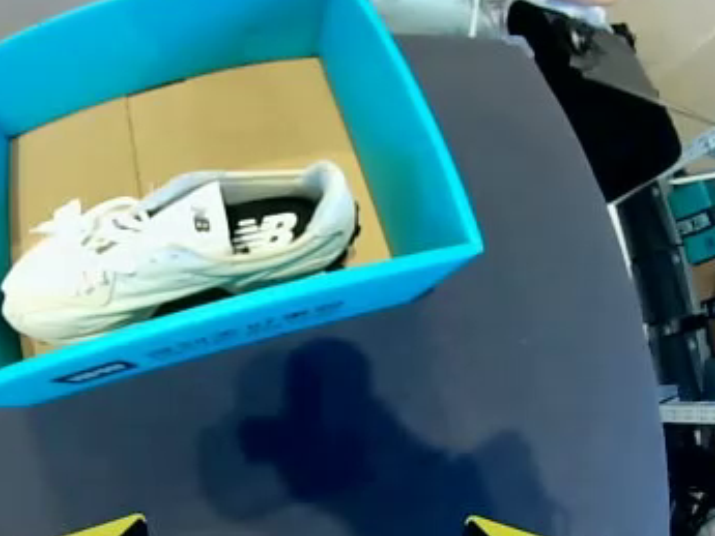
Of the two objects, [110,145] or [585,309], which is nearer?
[110,145]

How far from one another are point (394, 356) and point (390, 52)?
0.838 ft

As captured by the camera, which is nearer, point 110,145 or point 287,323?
point 287,323

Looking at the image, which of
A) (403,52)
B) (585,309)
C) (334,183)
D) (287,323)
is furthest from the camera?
(403,52)

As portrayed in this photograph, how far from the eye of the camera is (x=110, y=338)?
0.206 meters

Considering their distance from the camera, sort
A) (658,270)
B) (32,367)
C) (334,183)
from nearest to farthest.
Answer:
(32,367)
(334,183)
(658,270)

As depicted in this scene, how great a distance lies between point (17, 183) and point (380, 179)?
0.363 m

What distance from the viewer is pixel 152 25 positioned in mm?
326

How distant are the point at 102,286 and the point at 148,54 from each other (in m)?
0.249

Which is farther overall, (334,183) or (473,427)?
(473,427)

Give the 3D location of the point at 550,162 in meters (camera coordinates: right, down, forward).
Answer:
(0.238, -0.141, 0.497)

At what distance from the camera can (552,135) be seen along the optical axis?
20.25 inches

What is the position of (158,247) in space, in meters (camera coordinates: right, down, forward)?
(-0.122, -0.017, 0.253)

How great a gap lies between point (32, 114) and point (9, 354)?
0.830 feet

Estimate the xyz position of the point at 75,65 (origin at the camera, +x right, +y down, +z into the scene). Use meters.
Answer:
(-0.252, -0.212, 0.321)

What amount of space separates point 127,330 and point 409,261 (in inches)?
6.43

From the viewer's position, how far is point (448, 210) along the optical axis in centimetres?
29.0

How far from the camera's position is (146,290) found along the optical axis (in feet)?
0.883

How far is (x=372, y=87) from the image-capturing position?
1.149 ft

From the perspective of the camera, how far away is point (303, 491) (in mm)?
329

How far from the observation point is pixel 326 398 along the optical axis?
0.357 metres

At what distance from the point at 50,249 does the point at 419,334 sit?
12.58 inches

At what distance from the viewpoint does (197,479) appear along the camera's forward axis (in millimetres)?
313
